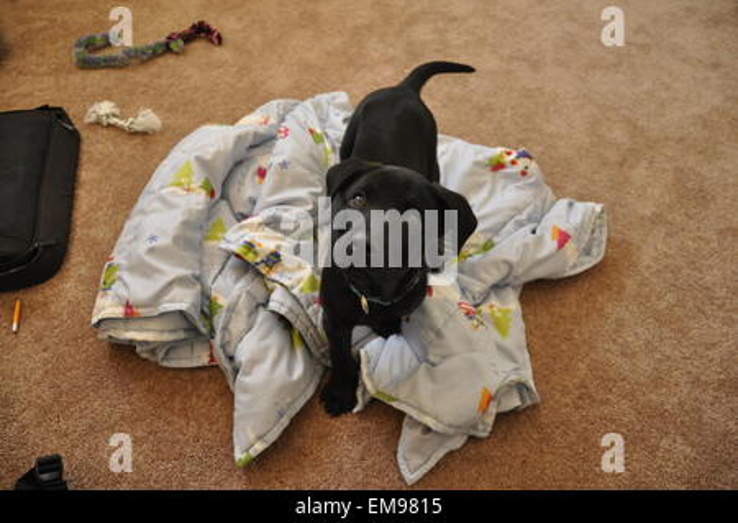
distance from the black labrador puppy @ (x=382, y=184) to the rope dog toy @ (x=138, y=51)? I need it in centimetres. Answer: approx. 83cm
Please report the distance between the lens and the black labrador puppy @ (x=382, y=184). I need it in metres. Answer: approx. 0.84m
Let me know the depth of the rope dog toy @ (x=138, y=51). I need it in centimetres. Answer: approx. 143cm
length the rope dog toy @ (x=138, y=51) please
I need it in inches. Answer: approx. 12in
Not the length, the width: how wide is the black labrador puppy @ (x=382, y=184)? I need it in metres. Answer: approx. 0.17m
